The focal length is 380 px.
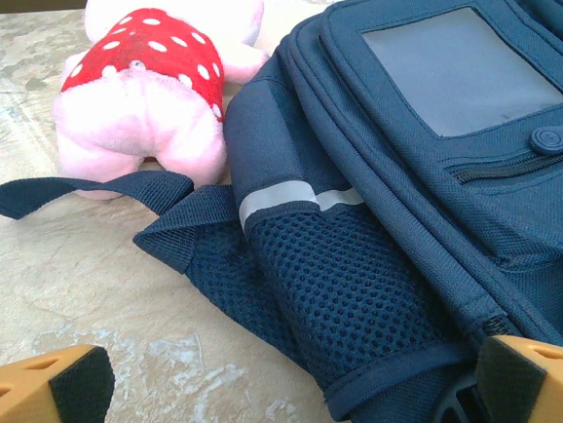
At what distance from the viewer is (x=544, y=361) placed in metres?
0.07

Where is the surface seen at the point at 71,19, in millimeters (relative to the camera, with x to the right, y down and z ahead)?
(-197, -180, 362)

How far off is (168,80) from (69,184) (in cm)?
6.9

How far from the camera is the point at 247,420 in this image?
140 millimetres

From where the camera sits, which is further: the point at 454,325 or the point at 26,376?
the point at 454,325

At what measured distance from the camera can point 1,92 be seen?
288mm

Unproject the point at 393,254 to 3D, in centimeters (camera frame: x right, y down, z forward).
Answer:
(4.0, 1.6, 13.6)

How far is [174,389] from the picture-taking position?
14.9cm

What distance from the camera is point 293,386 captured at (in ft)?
0.48

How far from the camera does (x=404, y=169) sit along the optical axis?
0.502 feet

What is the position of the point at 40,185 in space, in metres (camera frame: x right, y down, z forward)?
(-0.116, -0.012, 0.184)

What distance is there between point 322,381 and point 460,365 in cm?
4.3

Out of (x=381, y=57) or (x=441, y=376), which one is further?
(x=381, y=57)

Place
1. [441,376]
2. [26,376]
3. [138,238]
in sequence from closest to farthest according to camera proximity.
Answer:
[26,376], [441,376], [138,238]

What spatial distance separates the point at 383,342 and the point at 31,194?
0.587 feet

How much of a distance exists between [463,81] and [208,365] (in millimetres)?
177

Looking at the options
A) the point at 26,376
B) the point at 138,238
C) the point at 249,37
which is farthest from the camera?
the point at 249,37

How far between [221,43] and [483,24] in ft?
0.51

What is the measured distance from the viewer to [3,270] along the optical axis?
18.8 centimetres

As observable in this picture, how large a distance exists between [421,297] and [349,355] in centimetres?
3.1

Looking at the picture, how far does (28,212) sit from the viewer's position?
0.20m

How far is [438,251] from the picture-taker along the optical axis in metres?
0.13

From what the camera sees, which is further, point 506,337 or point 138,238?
point 138,238
